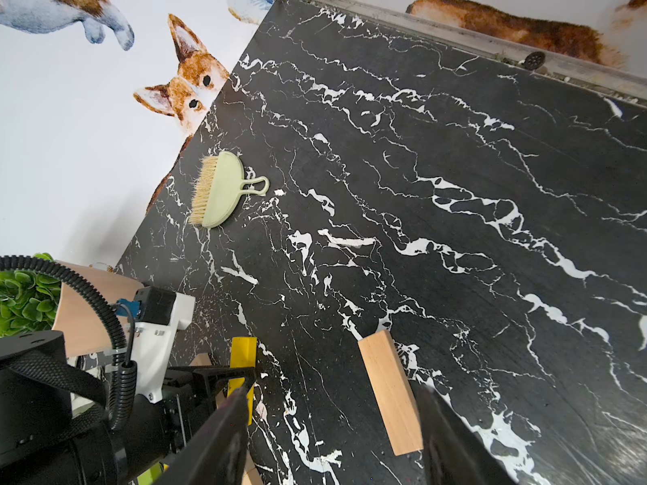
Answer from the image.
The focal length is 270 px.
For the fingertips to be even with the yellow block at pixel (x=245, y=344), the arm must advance 16.8 cm.
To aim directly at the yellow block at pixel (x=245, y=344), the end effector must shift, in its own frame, down.
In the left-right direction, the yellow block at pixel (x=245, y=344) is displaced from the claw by 10.4 cm left.
